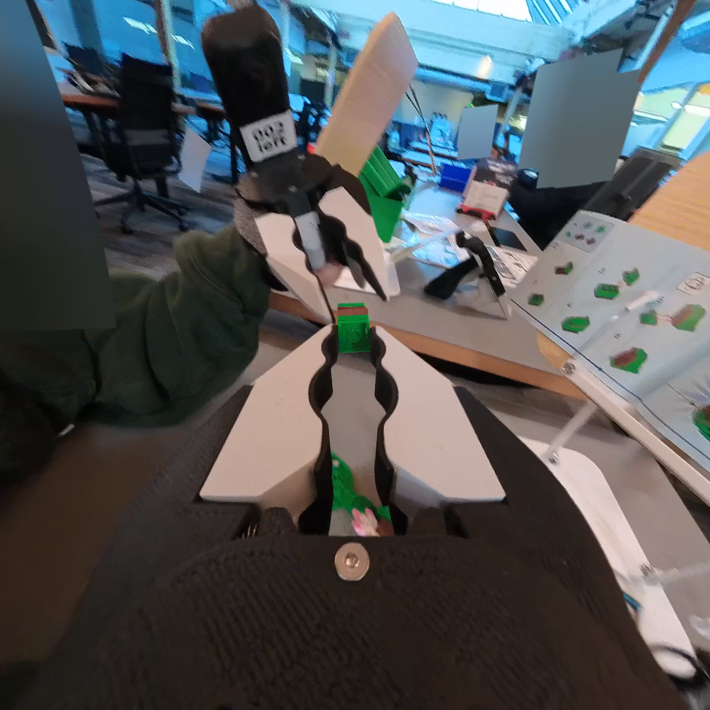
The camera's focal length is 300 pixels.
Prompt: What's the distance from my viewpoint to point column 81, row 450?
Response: It's about 312 millimeters away.

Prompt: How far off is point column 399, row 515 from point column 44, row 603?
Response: Best guess: 285 millimeters.

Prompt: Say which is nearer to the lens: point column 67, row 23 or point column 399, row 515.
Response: The nearer one is point column 399, row 515.

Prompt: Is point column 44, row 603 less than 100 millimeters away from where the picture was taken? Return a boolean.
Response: False

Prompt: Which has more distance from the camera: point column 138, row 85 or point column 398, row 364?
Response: Point column 138, row 85 is farther.

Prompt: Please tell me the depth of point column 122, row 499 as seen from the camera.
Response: Roughly 285 millimeters from the viewpoint.

